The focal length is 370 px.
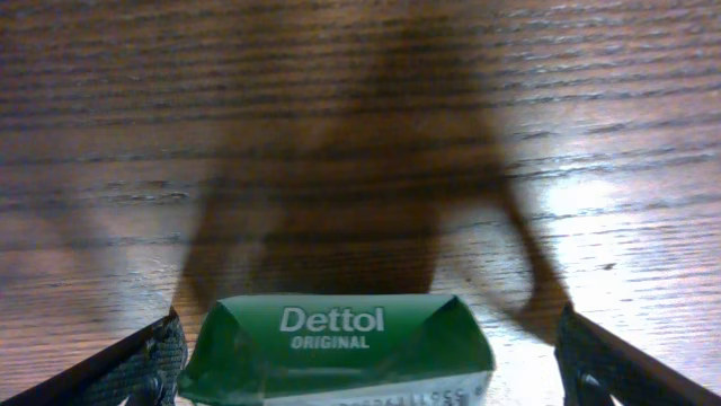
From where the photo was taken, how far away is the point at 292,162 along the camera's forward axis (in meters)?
0.077

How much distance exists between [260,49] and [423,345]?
6.4 cm

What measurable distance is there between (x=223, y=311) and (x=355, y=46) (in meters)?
0.059

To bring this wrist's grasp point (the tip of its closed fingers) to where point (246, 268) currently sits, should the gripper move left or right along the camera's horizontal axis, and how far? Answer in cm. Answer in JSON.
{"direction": "left", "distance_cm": 2.7}

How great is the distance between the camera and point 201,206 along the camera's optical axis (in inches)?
3.21

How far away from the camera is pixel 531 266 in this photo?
0.089m

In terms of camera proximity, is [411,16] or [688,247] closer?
[411,16]

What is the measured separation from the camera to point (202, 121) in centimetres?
7.3

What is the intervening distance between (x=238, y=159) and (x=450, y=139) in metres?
0.044

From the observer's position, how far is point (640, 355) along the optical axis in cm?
7.0

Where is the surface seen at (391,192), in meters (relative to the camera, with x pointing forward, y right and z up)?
(0.080, 0.007, 0.002)

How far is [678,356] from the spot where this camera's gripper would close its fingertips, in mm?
92

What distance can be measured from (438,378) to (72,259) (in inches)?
3.47

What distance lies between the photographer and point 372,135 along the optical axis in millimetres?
75

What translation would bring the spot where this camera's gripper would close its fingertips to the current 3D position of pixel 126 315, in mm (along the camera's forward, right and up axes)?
(0, -60, 5)

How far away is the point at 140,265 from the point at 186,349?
2.6 centimetres

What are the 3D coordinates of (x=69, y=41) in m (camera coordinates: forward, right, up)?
(0.067, -0.053, 0.030)

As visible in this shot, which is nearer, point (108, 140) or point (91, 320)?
point (108, 140)

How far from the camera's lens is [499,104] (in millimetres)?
72

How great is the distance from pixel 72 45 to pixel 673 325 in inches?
6.07

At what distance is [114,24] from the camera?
6.6 centimetres

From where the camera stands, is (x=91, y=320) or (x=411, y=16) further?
(x=91, y=320)

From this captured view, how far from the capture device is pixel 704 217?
83mm

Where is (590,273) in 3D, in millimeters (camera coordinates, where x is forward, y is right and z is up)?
(90, 58, -18)
